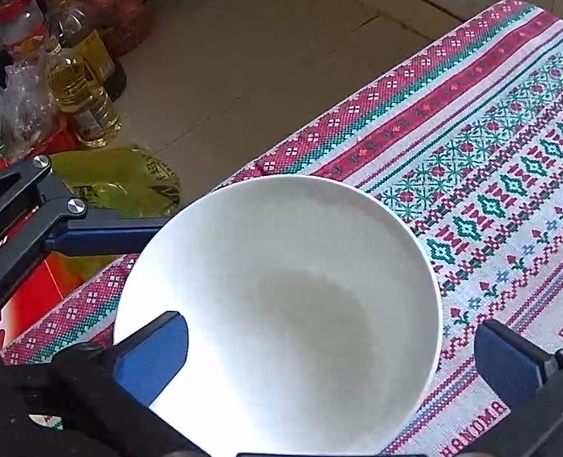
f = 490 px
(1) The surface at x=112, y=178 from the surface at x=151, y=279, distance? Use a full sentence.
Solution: In the real scene, the surface at x=112, y=178 and the surface at x=151, y=279 are separated by 68.5 cm, point to point.
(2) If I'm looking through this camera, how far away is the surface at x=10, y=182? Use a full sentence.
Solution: From where the picture was taken, the surface at x=10, y=182 is about 17.8 cm away.
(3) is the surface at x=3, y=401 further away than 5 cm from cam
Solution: yes
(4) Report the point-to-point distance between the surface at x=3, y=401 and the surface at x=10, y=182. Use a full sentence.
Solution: Going straight from the surface at x=3, y=401 to the surface at x=10, y=182 covers 13.1 cm.
